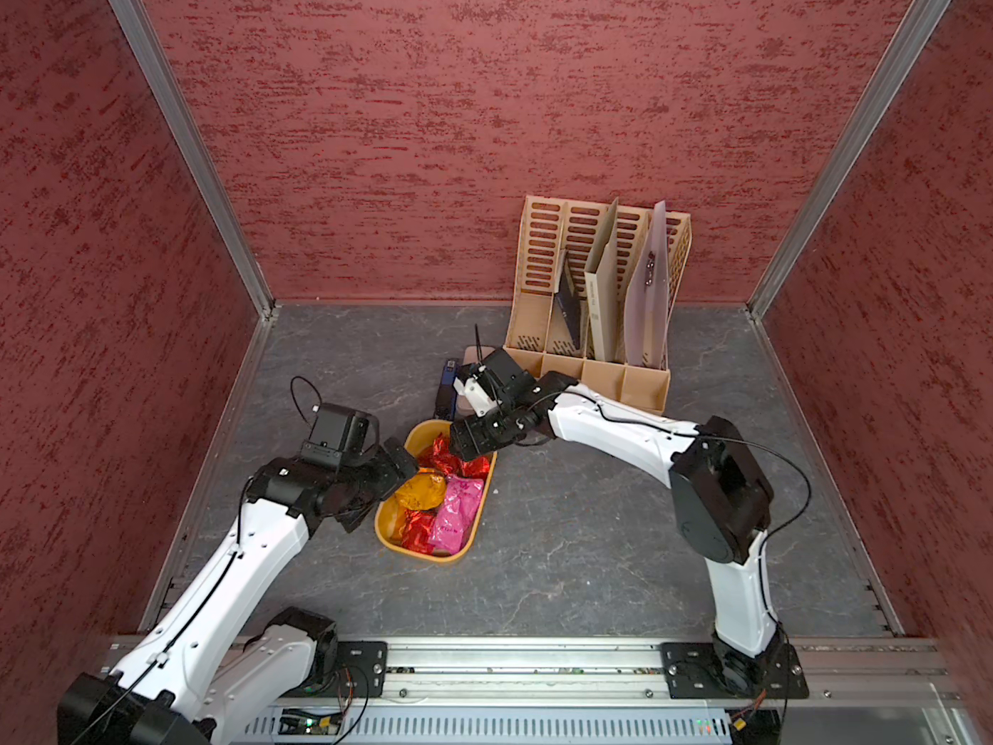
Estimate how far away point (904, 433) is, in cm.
84.1
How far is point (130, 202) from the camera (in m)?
0.81
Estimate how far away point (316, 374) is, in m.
1.10
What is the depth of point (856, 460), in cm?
94.8
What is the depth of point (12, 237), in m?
0.60
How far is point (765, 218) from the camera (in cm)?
109.4
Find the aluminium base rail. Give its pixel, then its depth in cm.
(465, 674), 76.8 cm
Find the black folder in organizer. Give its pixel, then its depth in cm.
(571, 304), 103.9 cm
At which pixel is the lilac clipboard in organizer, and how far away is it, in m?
(646, 304), 1.192 m
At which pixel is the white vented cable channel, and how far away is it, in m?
(334, 728), 0.722 m
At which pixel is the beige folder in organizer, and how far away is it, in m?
(600, 271), 0.866 m
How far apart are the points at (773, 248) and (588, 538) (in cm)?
77.1
